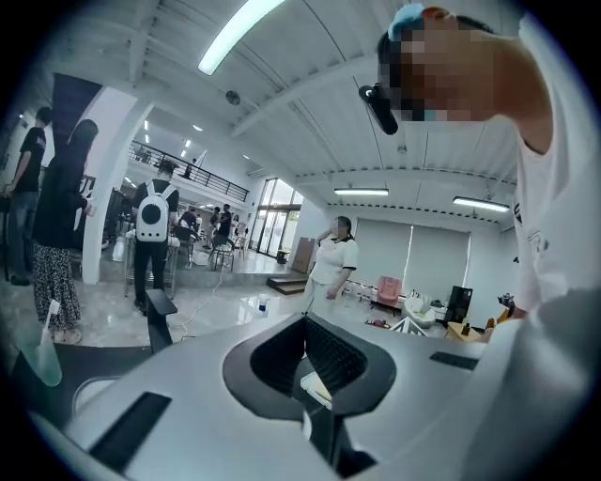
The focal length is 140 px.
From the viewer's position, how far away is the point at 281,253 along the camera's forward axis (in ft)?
17.787

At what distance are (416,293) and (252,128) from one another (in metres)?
5.275

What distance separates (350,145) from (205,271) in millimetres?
3251

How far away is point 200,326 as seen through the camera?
1281 mm

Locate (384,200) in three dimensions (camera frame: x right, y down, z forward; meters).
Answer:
(2.203, -1.143, 3.453)

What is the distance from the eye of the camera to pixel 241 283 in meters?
2.787

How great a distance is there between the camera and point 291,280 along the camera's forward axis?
372.7 cm

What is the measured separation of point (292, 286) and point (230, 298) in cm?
168.8

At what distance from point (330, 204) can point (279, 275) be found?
295.5 centimetres

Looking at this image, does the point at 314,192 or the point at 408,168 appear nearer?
the point at 408,168

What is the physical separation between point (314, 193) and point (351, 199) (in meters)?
1.137

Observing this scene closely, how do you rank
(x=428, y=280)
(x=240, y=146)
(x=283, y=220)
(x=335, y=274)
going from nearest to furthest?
(x=335, y=274)
(x=240, y=146)
(x=428, y=280)
(x=283, y=220)

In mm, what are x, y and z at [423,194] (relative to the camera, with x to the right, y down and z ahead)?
(2676, -1068, 2519)

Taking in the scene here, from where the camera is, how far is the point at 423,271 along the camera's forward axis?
3163mm

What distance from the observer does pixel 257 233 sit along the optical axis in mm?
5735

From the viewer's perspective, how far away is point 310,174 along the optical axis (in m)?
3.133

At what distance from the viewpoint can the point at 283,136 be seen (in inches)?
80.36

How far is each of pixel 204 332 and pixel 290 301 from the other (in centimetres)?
178.8

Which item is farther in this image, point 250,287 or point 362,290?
point 362,290

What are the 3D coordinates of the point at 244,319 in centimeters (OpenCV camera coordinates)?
(-80.6, 106.4, 171.8)

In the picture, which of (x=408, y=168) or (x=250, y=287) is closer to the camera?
(x=408, y=168)

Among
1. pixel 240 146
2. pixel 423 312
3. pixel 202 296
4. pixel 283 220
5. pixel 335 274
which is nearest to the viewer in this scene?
pixel 335 274

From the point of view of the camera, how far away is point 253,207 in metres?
5.883
